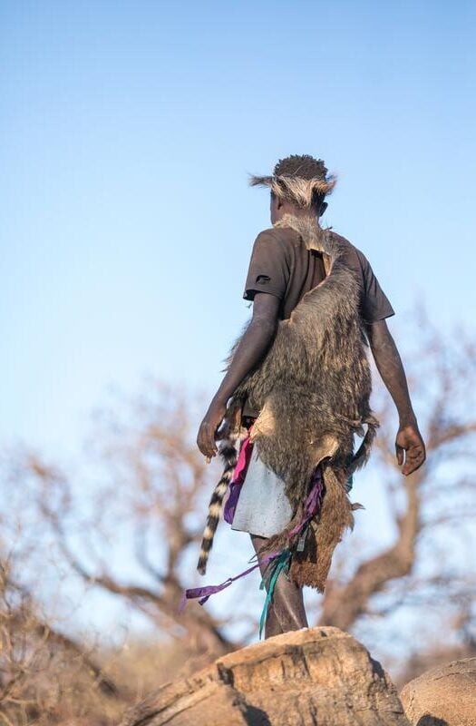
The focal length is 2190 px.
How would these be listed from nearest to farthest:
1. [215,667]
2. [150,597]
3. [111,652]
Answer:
[215,667] < [111,652] < [150,597]

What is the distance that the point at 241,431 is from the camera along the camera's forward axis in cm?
1008

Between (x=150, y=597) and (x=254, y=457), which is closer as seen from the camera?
(x=254, y=457)

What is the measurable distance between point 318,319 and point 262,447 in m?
0.65

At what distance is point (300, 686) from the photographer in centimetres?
767

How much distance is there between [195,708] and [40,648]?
901 cm

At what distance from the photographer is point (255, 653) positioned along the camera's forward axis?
768 centimetres

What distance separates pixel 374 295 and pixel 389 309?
126 mm

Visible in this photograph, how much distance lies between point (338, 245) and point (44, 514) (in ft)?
76.4

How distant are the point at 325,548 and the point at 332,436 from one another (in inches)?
19.6

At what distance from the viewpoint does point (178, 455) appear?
44.5 metres

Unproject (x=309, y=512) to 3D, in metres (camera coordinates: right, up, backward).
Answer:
(0.31, -0.65, -9.62)

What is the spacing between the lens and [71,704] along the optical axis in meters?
19.0

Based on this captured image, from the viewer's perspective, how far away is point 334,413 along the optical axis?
32.3 ft

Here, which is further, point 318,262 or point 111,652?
point 111,652

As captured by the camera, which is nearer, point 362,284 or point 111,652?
point 362,284

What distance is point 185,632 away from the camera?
37.7 m

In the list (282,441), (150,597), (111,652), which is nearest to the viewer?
(282,441)

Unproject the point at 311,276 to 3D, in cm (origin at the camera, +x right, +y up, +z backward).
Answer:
(34, 41, -1030)

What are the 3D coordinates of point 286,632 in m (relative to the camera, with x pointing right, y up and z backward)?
(0.20, -1.13, -9.26)

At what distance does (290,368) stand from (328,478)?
1.70 feet

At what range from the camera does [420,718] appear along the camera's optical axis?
10508 millimetres

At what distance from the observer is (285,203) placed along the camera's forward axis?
10.6 meters
